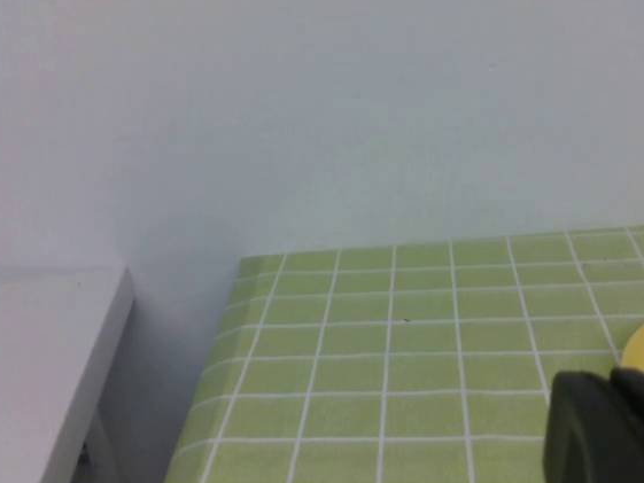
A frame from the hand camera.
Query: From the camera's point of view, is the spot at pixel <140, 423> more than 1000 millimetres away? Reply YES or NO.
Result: NO.
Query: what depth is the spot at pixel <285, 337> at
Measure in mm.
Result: 525 millimetres.
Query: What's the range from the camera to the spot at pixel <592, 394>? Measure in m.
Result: 0.099 metres.
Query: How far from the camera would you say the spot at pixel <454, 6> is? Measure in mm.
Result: 518 millimetres.
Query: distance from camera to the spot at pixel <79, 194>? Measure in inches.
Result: 24.3 inches.
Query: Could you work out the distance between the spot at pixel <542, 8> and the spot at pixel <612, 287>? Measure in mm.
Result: 215 millimetres.
